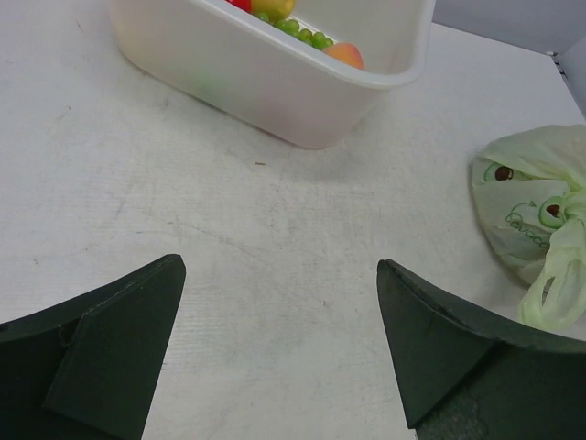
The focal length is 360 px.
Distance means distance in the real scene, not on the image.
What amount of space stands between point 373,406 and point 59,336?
0.338 meters

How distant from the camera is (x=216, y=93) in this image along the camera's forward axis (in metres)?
0.386

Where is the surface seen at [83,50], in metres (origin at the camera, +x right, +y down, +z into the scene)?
(-0.228, -0.190, 0.391)

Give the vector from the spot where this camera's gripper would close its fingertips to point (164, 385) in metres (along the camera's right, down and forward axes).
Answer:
(-0.099, 0.115, 0.143)

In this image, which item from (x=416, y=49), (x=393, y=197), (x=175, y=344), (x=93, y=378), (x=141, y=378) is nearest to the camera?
(x=93, y=378)

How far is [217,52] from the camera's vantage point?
0.325 meters

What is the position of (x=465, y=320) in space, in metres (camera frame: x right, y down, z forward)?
(0.041, 0.022, 0.083)

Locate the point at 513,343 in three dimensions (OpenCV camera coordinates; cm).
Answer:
(4.1, 2.2, 6.5)

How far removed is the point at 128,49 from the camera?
379mm

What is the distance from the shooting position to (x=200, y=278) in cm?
33.8

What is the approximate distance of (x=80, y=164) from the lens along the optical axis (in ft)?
1.117

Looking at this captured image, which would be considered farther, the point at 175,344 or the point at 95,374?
the point at 175,344

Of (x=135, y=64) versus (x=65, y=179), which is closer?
(x=65, y=179)

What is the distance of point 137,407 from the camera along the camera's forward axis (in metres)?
0.109

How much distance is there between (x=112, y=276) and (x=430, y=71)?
58.1 centimetres

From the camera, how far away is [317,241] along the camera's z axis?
39.7 cm

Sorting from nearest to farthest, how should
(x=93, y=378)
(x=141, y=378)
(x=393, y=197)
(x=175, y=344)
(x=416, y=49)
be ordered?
(x=93, y=378), (x=141, y=378), (x=175, y=344), (x=416, y=49), (x=393, y=197)

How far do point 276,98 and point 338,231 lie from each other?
16.0 cm

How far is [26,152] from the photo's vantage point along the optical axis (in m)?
0.328

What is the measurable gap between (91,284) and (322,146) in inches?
11.38

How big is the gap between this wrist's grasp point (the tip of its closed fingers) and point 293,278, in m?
0.225

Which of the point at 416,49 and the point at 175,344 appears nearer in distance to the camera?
the point at 175,344

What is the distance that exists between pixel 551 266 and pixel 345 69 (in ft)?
0.906

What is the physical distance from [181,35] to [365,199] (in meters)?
0.267

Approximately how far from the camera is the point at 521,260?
0.450 metres

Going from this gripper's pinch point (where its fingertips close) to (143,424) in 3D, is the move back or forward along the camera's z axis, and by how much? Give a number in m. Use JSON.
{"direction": "back", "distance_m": 0.035}

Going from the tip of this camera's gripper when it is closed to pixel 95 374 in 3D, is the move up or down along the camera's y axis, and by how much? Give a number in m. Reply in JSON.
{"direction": "down", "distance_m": 0.019}
